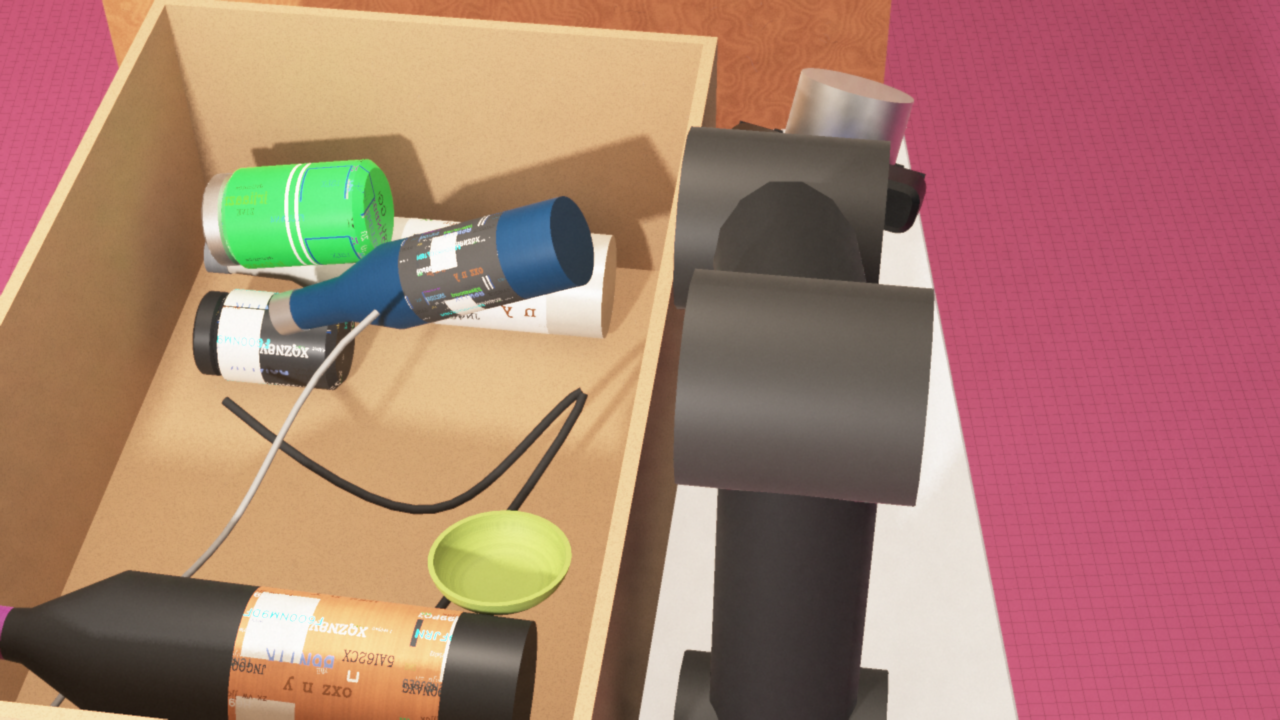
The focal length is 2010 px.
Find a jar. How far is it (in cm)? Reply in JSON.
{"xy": [297, 214], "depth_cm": 139.3}
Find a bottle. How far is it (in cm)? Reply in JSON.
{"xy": [451, 271], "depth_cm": 130.9}
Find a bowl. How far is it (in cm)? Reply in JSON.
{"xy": [499, 562], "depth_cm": 117.2}
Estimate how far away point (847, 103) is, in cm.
135.5
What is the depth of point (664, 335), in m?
1.20
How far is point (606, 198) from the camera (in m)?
1.49
